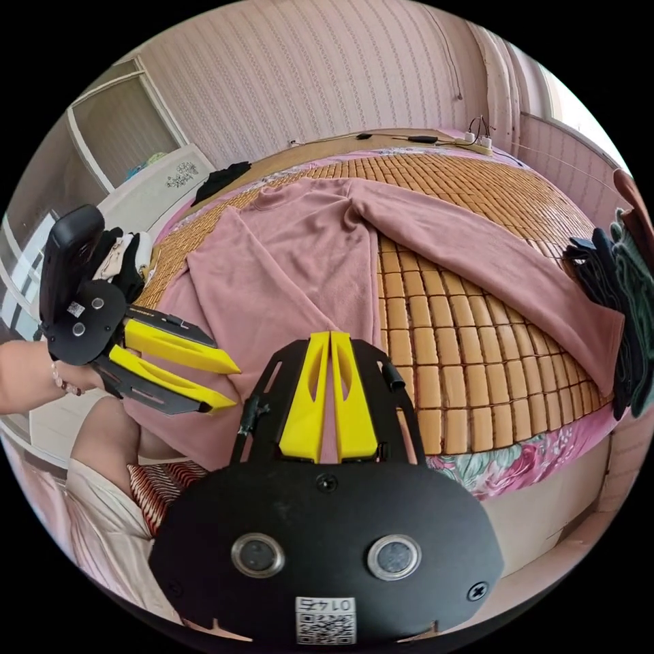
1. What is the distance between the camera and the spot at pixel <287, 258>?
28.8 centimeters
2. The spot at pixel <287, 258> is how far from the spot at pixel <491, 276>?
29.5 centimeters
3. In terms of distance to the camera, which is greater: the spot at pixel <161, 290> or the spot at pixel <172, 293>?
the spot at pixel <161, 290>
